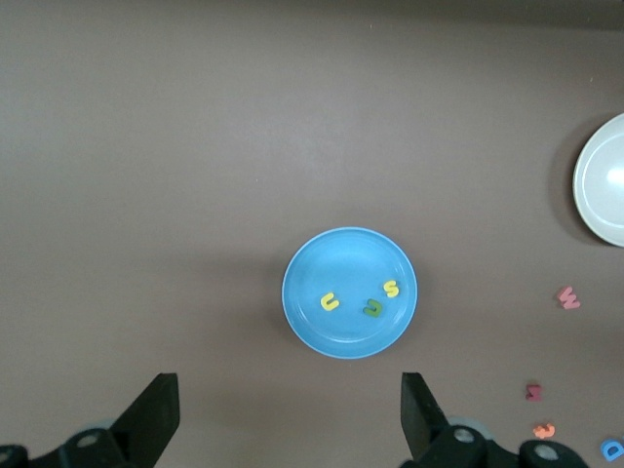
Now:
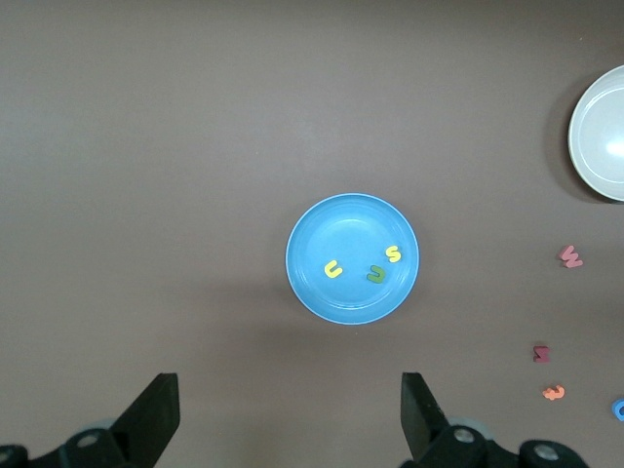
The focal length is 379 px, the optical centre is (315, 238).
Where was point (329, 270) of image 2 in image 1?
[325, 302]
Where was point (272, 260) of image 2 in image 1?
[268, 290]
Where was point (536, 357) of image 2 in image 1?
[529, 395]
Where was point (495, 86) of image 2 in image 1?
[503, 123]
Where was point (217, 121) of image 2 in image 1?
[217, 146]
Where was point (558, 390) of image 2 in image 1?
[548, 429]
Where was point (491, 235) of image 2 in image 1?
[491, 273]
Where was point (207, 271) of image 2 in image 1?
[201, 298]
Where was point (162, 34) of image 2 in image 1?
[163, 53]
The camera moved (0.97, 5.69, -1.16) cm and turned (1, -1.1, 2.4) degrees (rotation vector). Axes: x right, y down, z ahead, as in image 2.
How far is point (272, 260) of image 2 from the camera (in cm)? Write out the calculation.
In image 1: (268, 290)
Lens distortion: small
With the camera's turn undone = (268, 290) rotated by (-1, 1.1, -2.4) degrees = (278, 298)
Parallax in y = 298 - 260 = 38 px
Pixels from centre = 298 - 238 = 60 px
Depth = (focal length · move down - pixels from centre · move ahead) / parallax = (379 · 5.69 - 60 · (-1.16)) / 38 = (2156.51 - (-69.6)) / 38 = 2226.11 / 38 = 58.6 cm
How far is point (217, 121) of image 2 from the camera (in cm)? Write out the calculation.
In image 1: (217, 146)
Lens distortion: small
With the camera's turn undone = (217, 146) rotated by (-1, 1.1, -2.4) degrees = (222, 157)
Parallax in y = 157 - 121 = 36 px
Pixels from centre = 157 - 238 = -81 px
Depth = (focal length · move down - pixels from centre · move ahead) / parallax = (379 · 5.69 - (-81) · (-1.16)) / 36 = (2156.51 - 93.96) / 36 = 2062.55 / 36 = 57.3 cm
